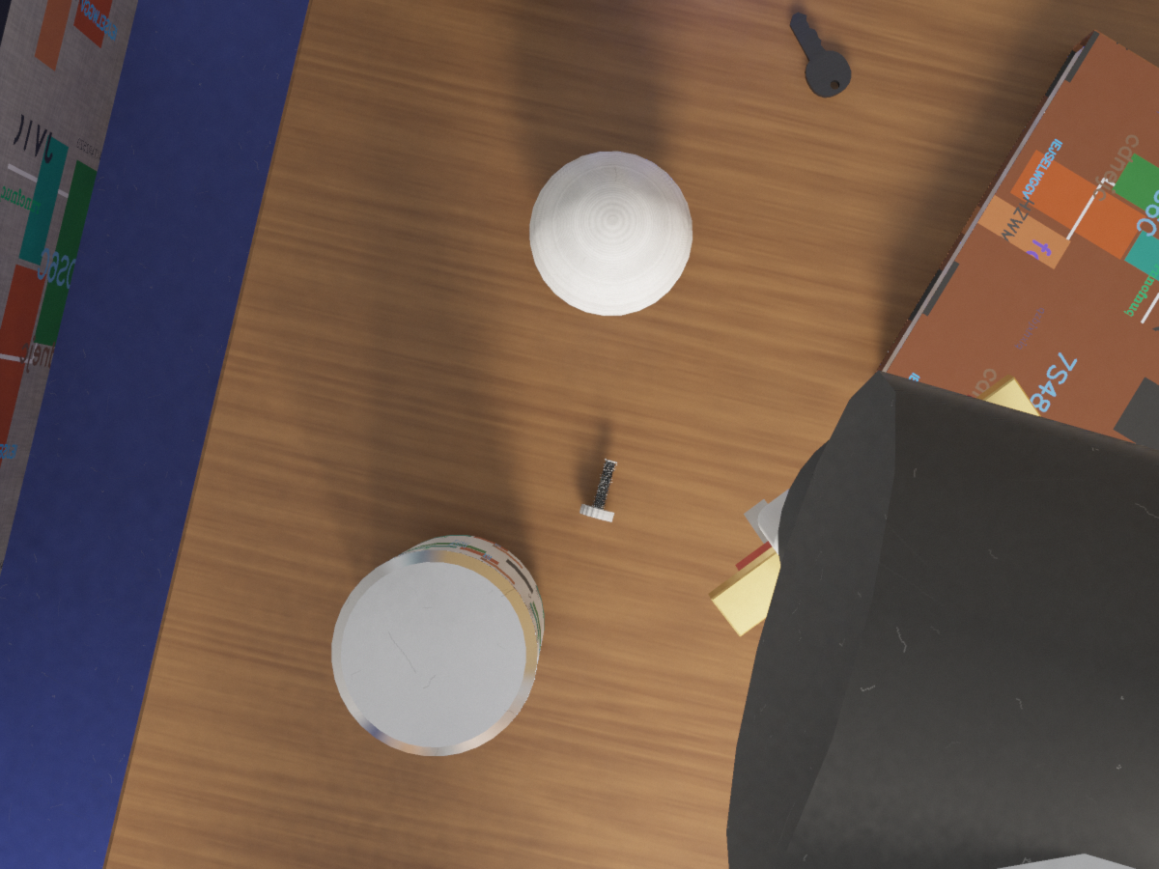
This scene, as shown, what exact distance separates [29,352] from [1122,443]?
118.0cm

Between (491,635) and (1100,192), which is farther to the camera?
(1100,192)

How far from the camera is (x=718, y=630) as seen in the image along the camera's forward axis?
2.079ft

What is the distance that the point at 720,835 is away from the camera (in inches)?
24.90

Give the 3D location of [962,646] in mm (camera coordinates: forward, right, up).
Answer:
(236, 62, -34)

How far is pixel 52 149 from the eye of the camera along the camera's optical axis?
1247mm

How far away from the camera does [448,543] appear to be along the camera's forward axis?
1.870ft

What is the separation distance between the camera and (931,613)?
0.776 feet

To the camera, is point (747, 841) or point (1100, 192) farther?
point (1100, 192)

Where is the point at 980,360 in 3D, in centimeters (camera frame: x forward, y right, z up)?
(60.8, 16.6, 3.1)

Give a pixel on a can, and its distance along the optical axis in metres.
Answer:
[439,645], 0.524 metres

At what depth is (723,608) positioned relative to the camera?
17.37 inches

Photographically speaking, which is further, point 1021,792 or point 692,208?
point 692,208

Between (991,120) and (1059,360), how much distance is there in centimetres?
11.1

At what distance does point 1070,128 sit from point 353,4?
1.013 ft

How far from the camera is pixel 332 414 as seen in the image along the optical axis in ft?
2.083

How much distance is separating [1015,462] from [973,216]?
403mm

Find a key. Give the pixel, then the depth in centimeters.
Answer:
(820,61), 63.4 centimeters

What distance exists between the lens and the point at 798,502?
0.392 metres
